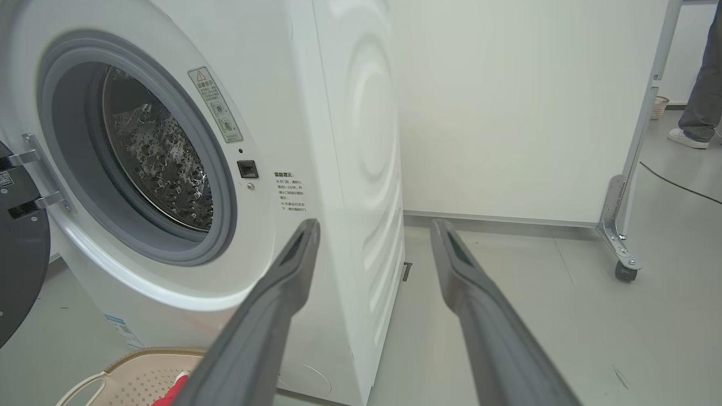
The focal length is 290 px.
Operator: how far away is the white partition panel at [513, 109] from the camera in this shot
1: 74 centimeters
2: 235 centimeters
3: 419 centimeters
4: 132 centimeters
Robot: 1
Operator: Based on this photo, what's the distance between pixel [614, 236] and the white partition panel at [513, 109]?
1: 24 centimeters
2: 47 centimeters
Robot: 2
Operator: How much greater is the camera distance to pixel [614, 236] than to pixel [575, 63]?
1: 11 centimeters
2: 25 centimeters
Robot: 1
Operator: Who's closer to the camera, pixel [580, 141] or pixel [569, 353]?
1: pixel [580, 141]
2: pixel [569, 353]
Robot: 2
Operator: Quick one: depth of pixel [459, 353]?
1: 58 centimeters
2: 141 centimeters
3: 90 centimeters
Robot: 1
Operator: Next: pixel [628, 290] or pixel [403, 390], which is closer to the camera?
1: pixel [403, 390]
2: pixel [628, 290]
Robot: 1
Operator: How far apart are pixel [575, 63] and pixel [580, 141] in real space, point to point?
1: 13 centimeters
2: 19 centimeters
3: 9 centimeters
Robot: 2
